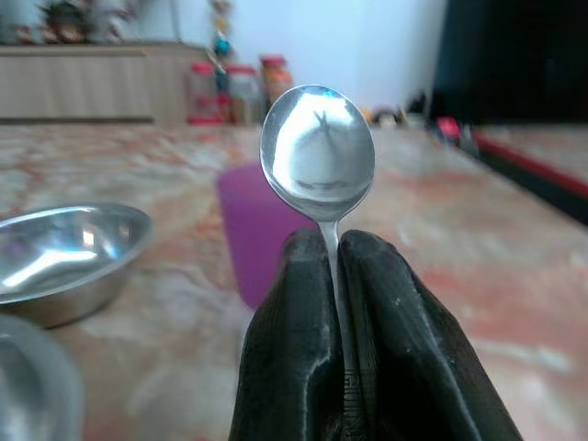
- relative depth pixel (526, 314) wrt the spoon @ (317, 152): 0.111m.
- nearer to lens (pixel (311, 291) / pixel (369, 237)): Pixel (311, 291).
- nearer the camera, pixel (535, 224) or pixel (571, 412): Pixel (571, 412).
